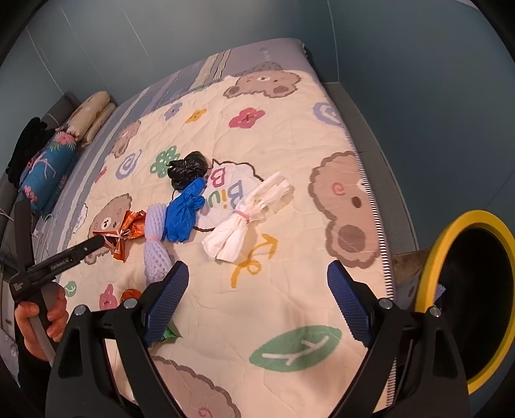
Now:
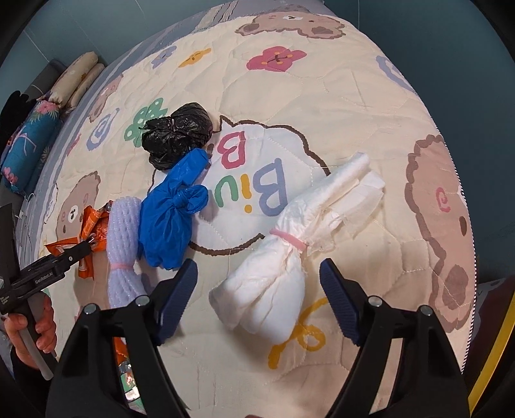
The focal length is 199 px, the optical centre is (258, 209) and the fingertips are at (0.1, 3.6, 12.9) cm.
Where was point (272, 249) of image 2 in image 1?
[231, 217]
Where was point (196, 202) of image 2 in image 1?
[198, 203]
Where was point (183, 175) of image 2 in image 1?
[191, 191]
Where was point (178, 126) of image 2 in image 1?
[188, 165]
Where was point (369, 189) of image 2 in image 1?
[280, 188]
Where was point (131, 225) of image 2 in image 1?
[161, 217]
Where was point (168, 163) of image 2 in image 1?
[183, 185]
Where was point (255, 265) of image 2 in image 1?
[223, 225]
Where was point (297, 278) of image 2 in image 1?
[243, 230]
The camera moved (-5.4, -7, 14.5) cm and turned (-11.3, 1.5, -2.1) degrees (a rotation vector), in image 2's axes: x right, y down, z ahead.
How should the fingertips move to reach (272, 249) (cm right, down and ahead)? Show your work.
Same point in image 1: (231, 217)
Lens distortion: small
Corrected for the turn = (231, 217) rotated by (11.3, -1.5, 2.1) degrees = (226, 176)
Parallax in y = 176 - 249 = -73 px
Pixels from centre = 176 - 209 = -33 px
Depth = (focal length * move down - pixels from centre * move ahead) / parallax = (199 * (-7) - (-33) * 14.5) / (-73) = (-1393 - (-478.5)) / (-73) = -914.5 / (-73) = 12.5 cm
Right of the camera = (x - centre x) * depth / focal length = (272 - 258) * 12.5 / 199 = 0.9 cm
Down from the camera = (y - centre y) * depth / focal length = (249 - 209) * 12.5 / 199 = 2.5 cm
From the fingertips = (right, down, depth) - fingertips = (0.9, 2.5, 12.5) - (0.1, 3.6, 12.9) = (0.8, -1.1, -0.4) cm
Would the fingertips close on that exact spot? maybe
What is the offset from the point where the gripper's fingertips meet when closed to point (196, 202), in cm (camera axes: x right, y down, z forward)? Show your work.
Same point in image 1: (198, 203)
Lens distortion: small
Corrected for the turn = (198, 203) rotated by (11.3, -1.5, 2.1) degrees = (192, 160)
Parallax in y = 160 - 202 = -42 px
Pixels from centre = 160 - 209 = -49 px
Depth = (focal length * move down - pixels from centre * move ahead) / parallax = (199 * (-7) - (-49) * 14.5) / (-42) = (-1393 - (-710.5)) / (-42) = -682.5 / (-42) = 16.2 cm
Right of the camera: about -5.3 cm
Down from the camera: about -0.6 cm
From the fingertips = (right, down, depth) - fingertips = (-5.3, -0.6, 16.2) - (0.1, 3.6, 12.9) = (-5.4, -4.2, 3.3) cm
Would the fingertips close on that exact spot? no
